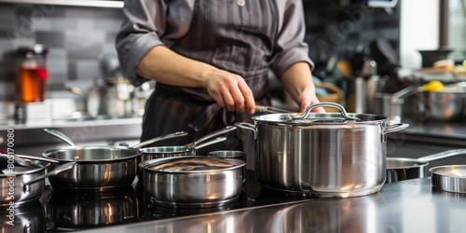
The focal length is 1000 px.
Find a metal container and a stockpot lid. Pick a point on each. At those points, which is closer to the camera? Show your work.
Metal container: pixel (321, 151), depth ≈ 176.3 cm
Stockpot lid: pixel (321, 116), depth ≈ 194.8 cm
Comparison: 176.3 < 194.8
Answer: metal container
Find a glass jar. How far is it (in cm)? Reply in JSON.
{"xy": [32, 73], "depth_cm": 389.5}
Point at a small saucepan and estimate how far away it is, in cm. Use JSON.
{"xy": [96, 164], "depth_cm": 179.9}
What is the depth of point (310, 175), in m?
1.78
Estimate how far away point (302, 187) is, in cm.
179.6
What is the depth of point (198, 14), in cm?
234.3
